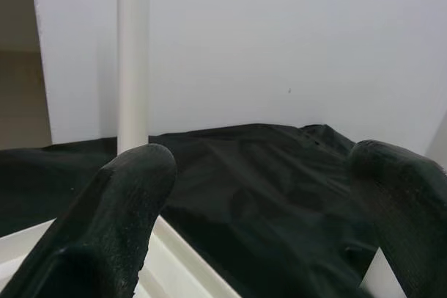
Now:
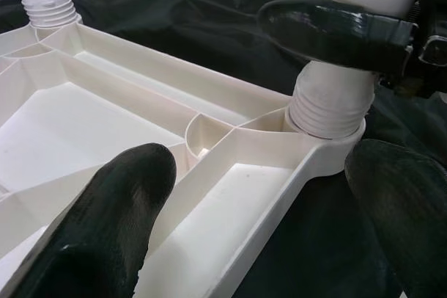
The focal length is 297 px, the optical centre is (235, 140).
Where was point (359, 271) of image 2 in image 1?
out of view
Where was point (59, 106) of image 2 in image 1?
out of view
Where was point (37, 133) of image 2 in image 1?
out of view
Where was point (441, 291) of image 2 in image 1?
on the gripper
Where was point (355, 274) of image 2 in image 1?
out of view
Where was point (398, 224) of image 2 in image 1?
on the gripper
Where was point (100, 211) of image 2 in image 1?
on the gripper
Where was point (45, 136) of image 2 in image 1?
out of view
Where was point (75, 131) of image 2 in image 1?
out of view
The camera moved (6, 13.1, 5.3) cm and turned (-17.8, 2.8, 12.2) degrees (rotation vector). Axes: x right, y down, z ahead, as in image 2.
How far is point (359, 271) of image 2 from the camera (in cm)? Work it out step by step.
Match in image 1: out of view, so can't triangulate
Depth by eye: about 16.9 cm
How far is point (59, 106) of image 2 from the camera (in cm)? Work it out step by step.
Match in image 1: out of view, so can't triangulate
Depth by eye: about 23.7 cm
